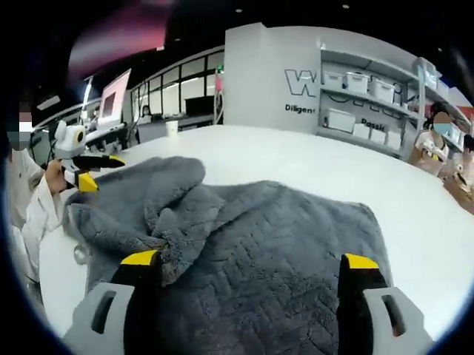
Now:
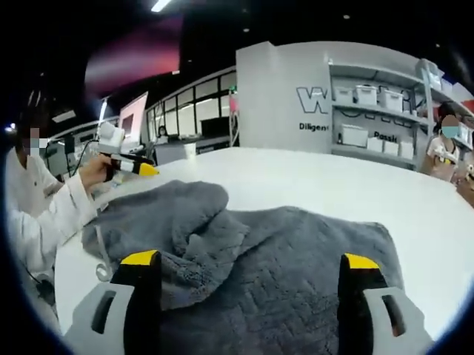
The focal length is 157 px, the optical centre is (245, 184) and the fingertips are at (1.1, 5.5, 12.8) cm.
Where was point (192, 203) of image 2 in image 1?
[168, 177]
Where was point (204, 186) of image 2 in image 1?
[180, 160]
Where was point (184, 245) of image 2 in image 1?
[155, 220]
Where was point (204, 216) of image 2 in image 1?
[178, 189]
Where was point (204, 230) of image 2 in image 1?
[177, 204]
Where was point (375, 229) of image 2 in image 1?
[360, 210]
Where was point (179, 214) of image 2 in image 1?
[153, 188]
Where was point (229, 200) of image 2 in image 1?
[206, 174]
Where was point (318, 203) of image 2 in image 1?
[300, 181]
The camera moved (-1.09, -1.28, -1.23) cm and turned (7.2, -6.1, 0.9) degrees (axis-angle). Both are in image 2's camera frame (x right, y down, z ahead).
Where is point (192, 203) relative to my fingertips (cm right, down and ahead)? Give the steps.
Match in image 1: (168, 177)
Lens distortion: small
With the camera's turn undone = (168, 177) rotated by (-7.2, 6.1, -0.9) degrees = (188, 198)
Shift in y = 198 − 203 = -5 px, too small to triangulate
Depth ≈ 28.8 cm
Right of the camera ≈ -10.1 cm
Down from the camera ≈ 3.7 cm
From the fingertips = (right, down, depth) − fingertips = (-10.1, 3.7, 28.8) − (1.1, 5.5, 12.8) = (-11.2, -1.8, 16.0) cm
Between the fingers? no
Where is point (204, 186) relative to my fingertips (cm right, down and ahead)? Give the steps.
Match in image 1: (180, 160)
Lens distortion: small
With the camera's turn undone = (180, 160) rotated by (-7.2, 6.1, -0.9) degrees = (199, 181)
Shift in x = 199 − 204 = -5 px, too small to triangulate
Depth ≈ 33.0 cm
Right of the camera ≈ -9.0 cm
Down from the camera ≈ 0.5 cm
From the fingertips = (right, down, depth) − fingertips = (-9.0, 0.5, 33.0) − (1.1, 5.5, 12.8) = (-10.1, -5.0, 20.2) cm
Between the fingers? no
